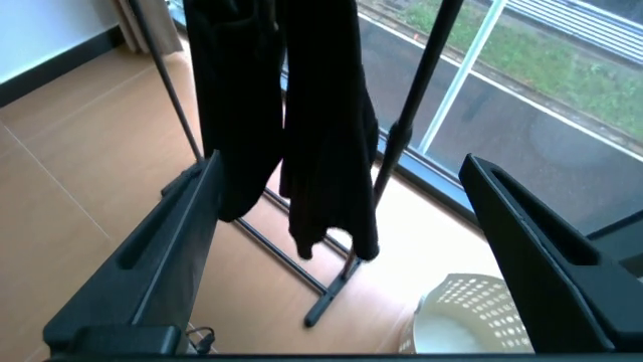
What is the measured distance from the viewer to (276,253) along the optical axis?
3.741ft

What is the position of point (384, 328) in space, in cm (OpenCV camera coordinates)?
(20.9, 47.5, 104.9)

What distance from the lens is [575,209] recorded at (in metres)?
1.174

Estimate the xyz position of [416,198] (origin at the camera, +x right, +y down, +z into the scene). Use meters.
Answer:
(0.380, 0.067, 1.280)

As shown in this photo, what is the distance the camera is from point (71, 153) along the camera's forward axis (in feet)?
4.200

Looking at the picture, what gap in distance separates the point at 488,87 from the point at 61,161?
1.576 metres

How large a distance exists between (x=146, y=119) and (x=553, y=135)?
1529mm

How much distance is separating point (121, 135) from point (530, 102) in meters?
1.506

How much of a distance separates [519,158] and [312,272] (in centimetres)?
83.2

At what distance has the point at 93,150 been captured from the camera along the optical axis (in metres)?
1.294

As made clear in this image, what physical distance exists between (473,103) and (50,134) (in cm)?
163.9

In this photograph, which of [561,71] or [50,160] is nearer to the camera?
[561,71]

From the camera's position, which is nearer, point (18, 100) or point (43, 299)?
point (43, 299)

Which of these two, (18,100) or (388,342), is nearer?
(388,342)

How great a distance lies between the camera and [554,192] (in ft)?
3.836

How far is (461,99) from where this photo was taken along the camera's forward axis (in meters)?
1.098

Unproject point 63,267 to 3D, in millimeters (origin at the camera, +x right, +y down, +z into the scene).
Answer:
(-854, 288, 1070)

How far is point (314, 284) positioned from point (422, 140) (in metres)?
0.715

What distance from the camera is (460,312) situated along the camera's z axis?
1.021 metres

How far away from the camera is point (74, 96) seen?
1425mm

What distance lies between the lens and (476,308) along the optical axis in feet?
3.315
